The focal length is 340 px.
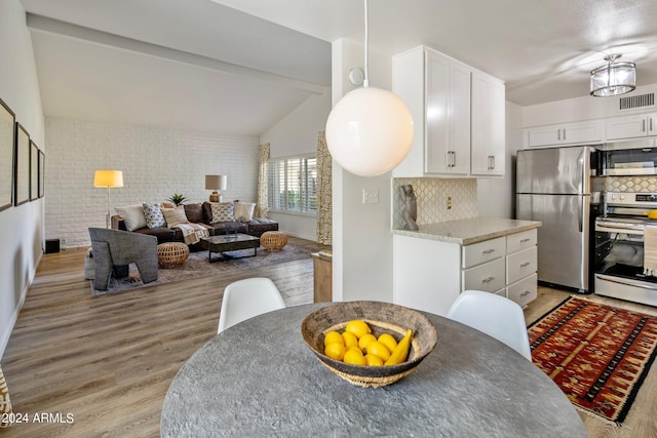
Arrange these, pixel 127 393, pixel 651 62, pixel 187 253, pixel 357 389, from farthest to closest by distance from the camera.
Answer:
pixel 187 253
pixel 651 62
pixel 127 393
pixel 357 389

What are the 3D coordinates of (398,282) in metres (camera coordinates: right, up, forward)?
(0.60, -0.54, 2.91)

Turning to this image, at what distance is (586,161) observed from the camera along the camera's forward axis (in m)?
3.72

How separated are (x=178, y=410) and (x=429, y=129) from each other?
247 centimetres

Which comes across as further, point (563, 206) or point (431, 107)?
point (563, 206)

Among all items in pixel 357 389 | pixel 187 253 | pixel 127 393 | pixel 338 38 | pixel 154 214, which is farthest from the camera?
pixel 154 214

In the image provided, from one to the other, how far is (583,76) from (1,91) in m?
4.96

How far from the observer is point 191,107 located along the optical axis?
22.7 feet

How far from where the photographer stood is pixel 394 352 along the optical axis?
0.94m

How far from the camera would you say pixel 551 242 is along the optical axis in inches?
158

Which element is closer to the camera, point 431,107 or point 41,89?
point 431,107

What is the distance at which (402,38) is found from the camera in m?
2.47

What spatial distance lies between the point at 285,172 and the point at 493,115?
5.70 metres

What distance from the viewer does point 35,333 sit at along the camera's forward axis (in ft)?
9.22

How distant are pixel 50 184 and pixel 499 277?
25.1 ft

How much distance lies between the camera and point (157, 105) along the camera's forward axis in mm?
6621

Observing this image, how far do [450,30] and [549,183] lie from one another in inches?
102

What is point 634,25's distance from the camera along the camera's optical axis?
2297 millimetres

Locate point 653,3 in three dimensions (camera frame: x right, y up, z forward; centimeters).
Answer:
(193, 128, 203)

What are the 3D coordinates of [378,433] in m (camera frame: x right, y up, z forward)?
(0.11, -0.48, 0.76)

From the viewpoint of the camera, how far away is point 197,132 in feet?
26.7

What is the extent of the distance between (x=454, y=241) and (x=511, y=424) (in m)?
1.81

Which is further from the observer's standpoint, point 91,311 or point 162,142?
point 162,142
